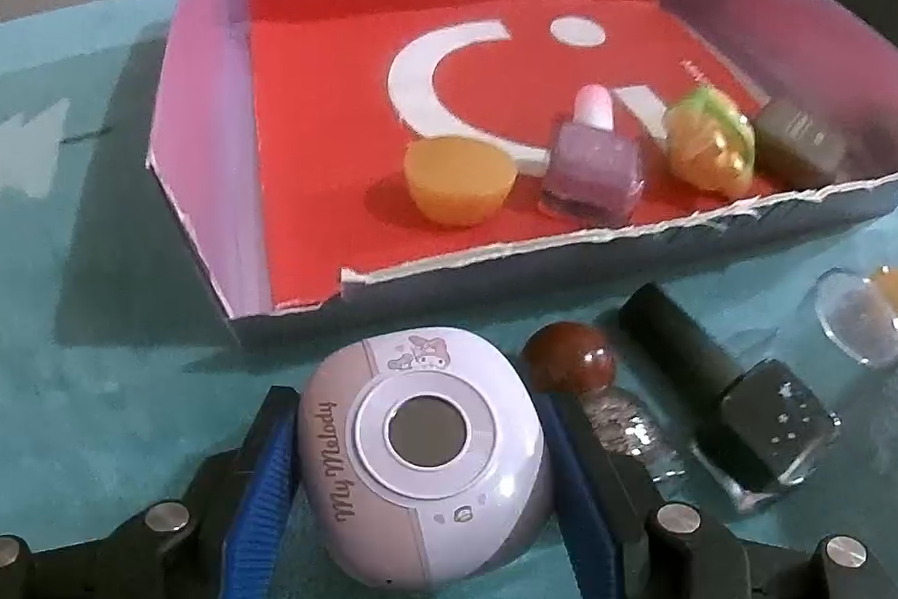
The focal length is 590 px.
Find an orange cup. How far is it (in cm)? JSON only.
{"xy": [458, 181], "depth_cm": 18.6}
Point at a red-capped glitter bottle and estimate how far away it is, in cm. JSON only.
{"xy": [580, 375], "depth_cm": 13.9}
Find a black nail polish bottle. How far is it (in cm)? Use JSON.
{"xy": [729, 399], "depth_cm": 13.7}
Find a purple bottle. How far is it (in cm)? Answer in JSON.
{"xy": [591, 165], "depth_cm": 19.5}
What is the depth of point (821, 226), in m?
0.20
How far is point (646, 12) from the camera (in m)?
0.33
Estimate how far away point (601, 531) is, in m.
0.07
